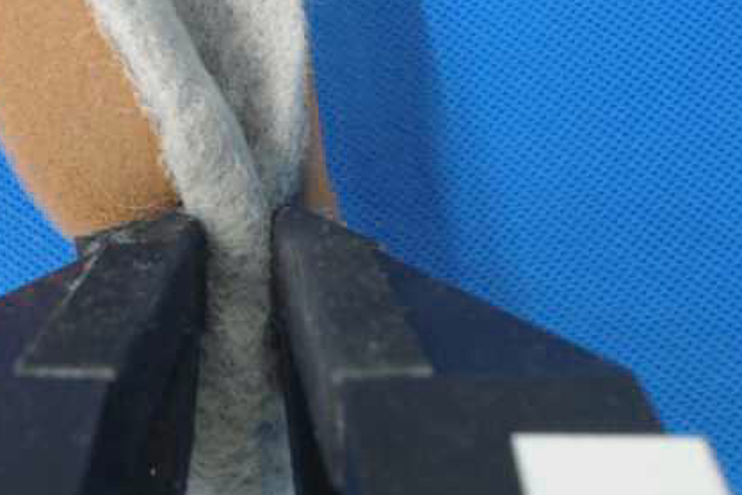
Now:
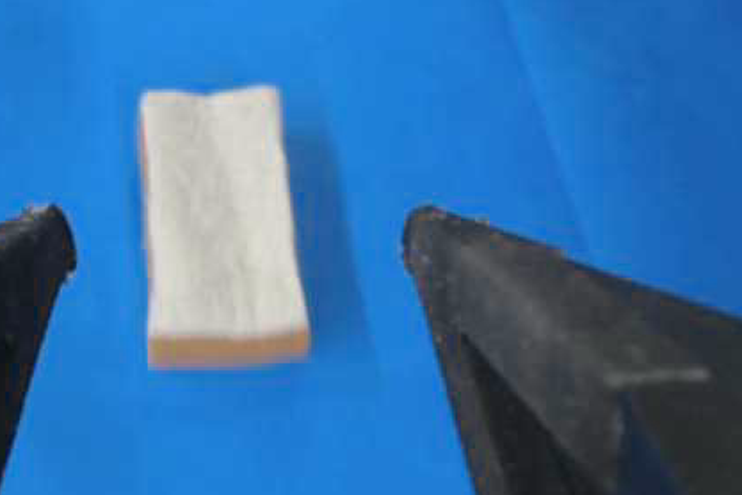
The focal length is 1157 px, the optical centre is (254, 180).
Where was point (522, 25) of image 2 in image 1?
out of view
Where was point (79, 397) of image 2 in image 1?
out of view
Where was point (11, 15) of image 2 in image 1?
out of view
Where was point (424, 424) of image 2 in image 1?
out of view
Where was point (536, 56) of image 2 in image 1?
out of view
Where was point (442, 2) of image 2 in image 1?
out of view
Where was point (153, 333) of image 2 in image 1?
out of view
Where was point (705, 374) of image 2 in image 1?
on the gripper
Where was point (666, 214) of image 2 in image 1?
out of view
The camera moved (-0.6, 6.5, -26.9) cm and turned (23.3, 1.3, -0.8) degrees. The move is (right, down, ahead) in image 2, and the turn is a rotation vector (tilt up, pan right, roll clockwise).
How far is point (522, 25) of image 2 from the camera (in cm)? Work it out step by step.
In image 1: out of view, so can't triangulate
Estimated depth ≈ 50.1 cm
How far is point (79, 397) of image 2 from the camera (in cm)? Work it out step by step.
In image 1: out of view, so can't triangulate
Estimated depth ≈ 40.6 cm
